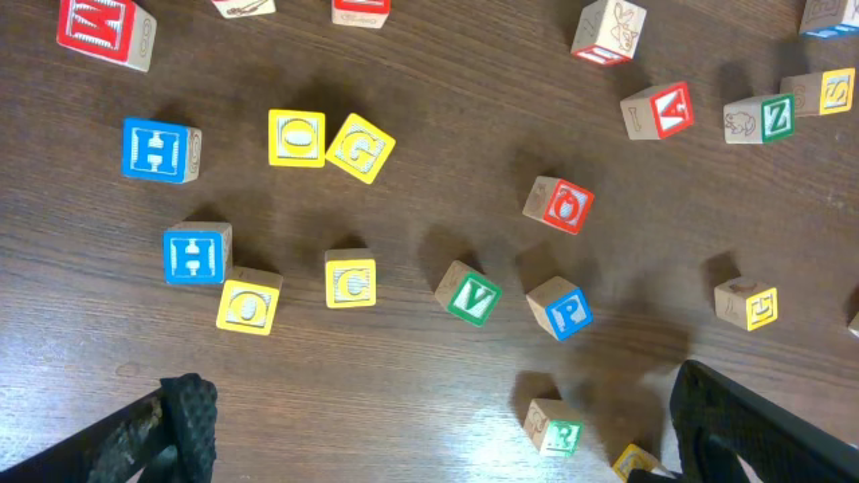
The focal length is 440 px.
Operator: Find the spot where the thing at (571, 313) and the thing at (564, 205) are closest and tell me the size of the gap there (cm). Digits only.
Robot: 4
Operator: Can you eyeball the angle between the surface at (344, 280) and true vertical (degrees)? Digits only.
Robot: 90
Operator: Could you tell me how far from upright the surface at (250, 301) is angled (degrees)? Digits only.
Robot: 90
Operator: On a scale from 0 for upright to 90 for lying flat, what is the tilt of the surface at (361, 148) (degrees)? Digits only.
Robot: 89
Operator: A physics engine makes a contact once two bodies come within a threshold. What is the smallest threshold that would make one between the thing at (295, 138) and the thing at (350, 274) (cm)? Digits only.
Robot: 5
